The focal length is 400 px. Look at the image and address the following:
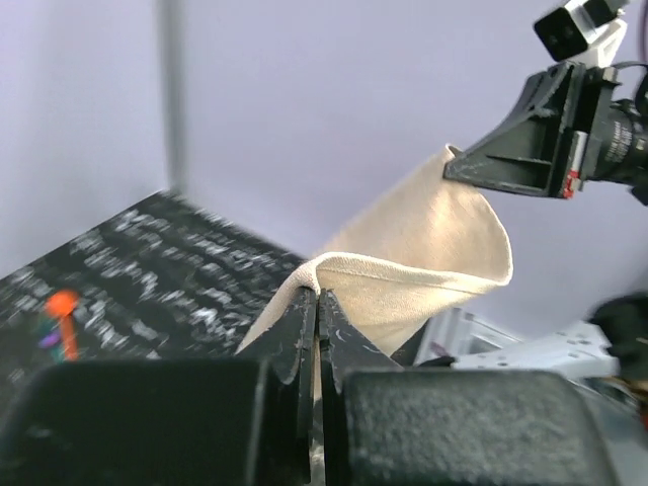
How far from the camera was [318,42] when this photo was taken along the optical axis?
2.335 feet

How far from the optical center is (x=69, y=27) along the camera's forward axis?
0.645 metres

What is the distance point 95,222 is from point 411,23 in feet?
2.483

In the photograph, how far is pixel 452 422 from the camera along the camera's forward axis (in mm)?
31

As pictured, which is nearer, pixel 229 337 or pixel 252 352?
pixel 252 352

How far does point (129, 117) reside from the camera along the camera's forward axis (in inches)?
32.86

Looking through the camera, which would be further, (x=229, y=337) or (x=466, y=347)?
(x=466, y=347)

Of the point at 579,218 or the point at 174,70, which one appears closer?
the point at 579,218

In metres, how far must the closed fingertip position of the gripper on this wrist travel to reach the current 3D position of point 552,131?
0.256

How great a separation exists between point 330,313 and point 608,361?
0.517m

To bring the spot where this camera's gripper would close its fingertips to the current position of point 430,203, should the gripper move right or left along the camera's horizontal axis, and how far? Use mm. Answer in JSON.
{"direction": "right", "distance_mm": 86}

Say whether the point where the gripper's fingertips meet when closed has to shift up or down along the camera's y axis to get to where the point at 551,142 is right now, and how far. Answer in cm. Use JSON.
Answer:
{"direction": "up", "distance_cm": 10.0}

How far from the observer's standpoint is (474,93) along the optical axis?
649 mm

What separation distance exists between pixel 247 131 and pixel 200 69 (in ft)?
0.521

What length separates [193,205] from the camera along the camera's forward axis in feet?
3.275

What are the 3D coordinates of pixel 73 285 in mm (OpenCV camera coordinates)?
(-478, 73, 742)

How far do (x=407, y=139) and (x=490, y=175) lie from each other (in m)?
0.456

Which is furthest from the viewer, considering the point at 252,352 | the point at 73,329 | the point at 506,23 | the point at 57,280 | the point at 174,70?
the point at 174,70

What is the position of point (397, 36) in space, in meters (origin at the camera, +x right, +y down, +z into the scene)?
(0.120, -0.349, 0.652)

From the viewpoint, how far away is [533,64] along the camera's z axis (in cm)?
59.3

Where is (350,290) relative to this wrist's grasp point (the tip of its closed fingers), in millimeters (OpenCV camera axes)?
(13, 0, 24)

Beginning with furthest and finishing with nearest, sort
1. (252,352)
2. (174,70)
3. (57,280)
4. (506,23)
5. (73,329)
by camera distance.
(174,70), (57,280), (73,329), (506,23), (252,352)

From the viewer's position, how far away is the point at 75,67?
0.681m

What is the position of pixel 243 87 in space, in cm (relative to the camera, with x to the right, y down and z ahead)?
(-17.2, -33.3, 82.3)

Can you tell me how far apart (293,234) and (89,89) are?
0.510 metres

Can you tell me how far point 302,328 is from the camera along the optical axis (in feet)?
0.330

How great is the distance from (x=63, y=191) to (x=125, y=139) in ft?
0.558
